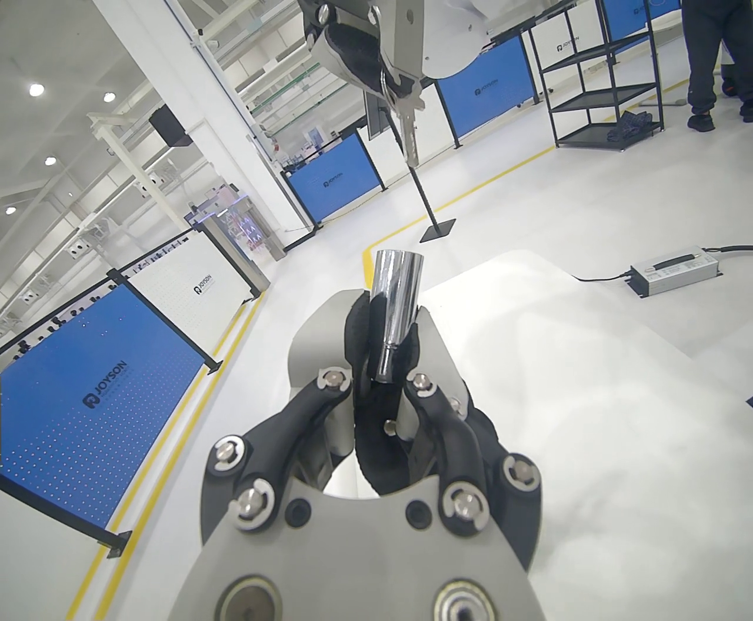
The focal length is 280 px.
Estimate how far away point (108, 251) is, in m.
5.121
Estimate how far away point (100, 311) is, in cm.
198.3
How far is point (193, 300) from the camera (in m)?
2.931
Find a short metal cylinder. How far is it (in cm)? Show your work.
Location: (393, 309)
Opposite edges: (384, 383), (400, 250)
Apparent size = √((400 - 384)² + (383 - 250)²) = 134 px
Actual size ≈ 5.1 cm
Depth = focal length × actual size / apparent size = 280 × 5.1 / 134 = 10.7 cm
